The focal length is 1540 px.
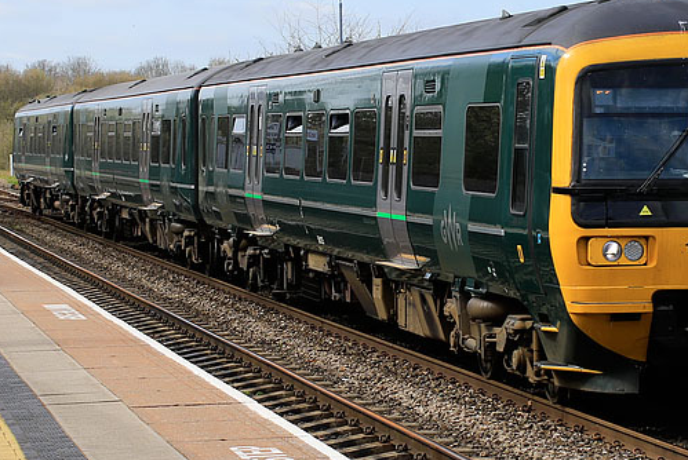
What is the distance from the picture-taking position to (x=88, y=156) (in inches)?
1420

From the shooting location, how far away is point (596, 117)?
37.9ft

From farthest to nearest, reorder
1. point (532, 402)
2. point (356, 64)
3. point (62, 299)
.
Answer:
point (62, 299), point (356, 64), point (532, 402)

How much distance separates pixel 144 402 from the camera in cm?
1289

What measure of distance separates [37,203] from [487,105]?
3526cm

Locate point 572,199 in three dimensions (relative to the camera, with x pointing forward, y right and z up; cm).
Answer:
(1140, 170, 23)

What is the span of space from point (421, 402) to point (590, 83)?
359 centimetres

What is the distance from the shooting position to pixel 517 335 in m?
13.1

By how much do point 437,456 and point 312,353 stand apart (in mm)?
6128

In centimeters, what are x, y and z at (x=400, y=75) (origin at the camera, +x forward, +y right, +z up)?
(1541, 56, 155)

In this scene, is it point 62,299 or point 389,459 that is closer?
point 389,459

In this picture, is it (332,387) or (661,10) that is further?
(332,387)

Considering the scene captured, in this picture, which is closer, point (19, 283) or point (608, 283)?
point (608, 283)

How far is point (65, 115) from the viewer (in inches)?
1534

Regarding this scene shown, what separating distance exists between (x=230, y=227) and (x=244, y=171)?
172 centimetres

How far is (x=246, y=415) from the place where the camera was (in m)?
12.3

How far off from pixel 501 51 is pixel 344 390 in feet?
11.6

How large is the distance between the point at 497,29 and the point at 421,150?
1.47 meters

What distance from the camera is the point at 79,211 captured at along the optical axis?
1574 inches

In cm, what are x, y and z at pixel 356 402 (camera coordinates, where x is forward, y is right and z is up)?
(1327, 11, -148)

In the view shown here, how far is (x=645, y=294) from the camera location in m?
11.5

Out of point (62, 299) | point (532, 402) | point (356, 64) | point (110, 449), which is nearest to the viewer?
point (110, 449)

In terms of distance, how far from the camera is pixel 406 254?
15228 millimetres
